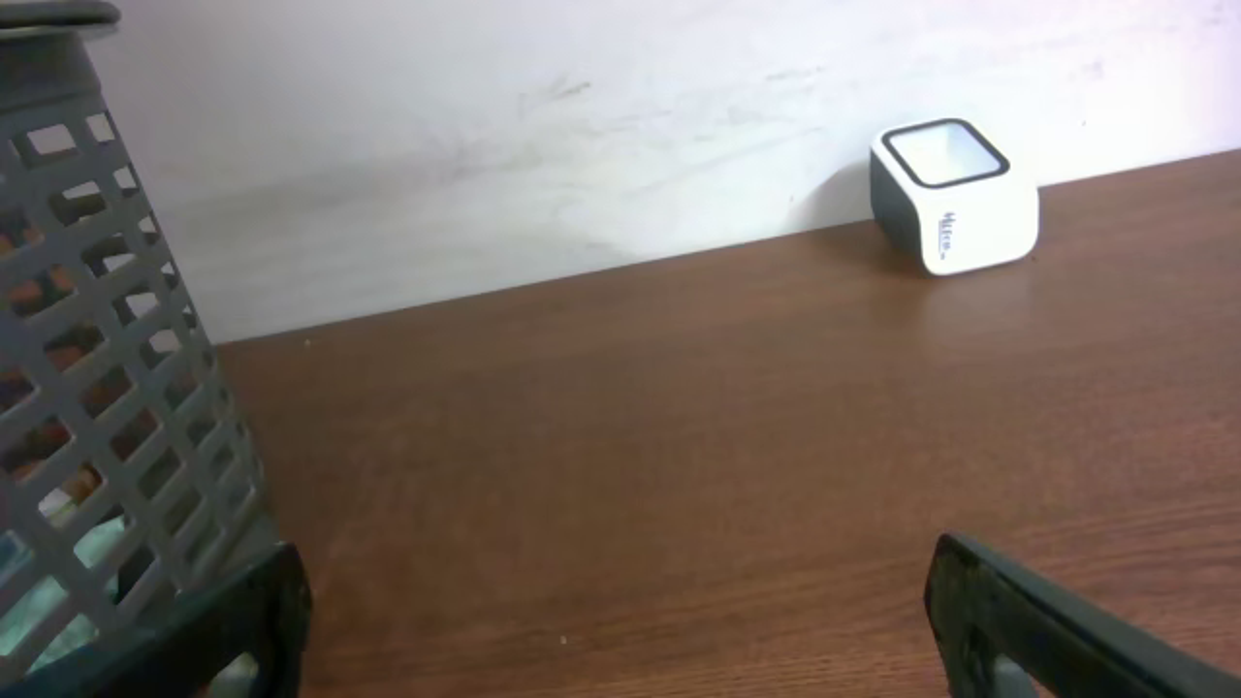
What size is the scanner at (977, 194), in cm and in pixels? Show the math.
Physical size ≈ 12.6 cm
Endpoints: (871, 201), (1037, 191)
Apparent size = √((1037 − 871)² + (201 − 191)²) = 166 px
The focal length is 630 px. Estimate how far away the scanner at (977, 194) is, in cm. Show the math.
Depth = focal length × physical size / apparent size = 630 × 12.6 / 166 = 47.8 cm
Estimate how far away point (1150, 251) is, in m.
0.462
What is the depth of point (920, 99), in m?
0.559
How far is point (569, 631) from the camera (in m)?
0.288
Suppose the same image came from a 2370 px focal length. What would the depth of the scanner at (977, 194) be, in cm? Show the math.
Depth = focal length × physical size / apparent size = 2370 × 12.6 / 166 = 179.9 cm
